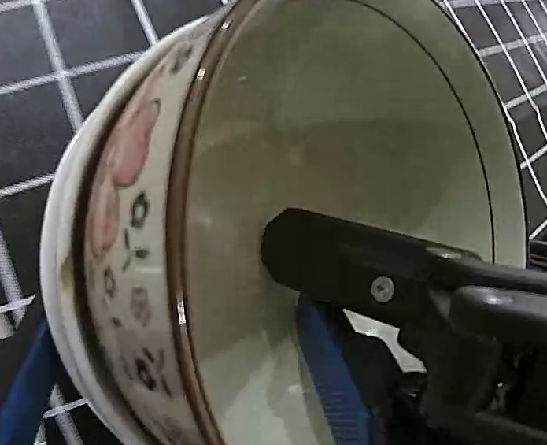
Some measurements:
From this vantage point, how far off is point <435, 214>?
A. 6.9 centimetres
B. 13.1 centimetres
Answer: B.
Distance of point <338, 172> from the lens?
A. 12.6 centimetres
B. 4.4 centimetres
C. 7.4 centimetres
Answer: A.
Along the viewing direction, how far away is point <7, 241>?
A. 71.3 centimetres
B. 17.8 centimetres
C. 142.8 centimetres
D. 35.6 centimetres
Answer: B.
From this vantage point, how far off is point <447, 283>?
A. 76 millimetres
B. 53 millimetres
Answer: A.
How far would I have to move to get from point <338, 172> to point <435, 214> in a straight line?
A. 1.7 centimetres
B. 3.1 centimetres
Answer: B.
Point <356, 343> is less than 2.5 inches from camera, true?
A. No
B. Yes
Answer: A.
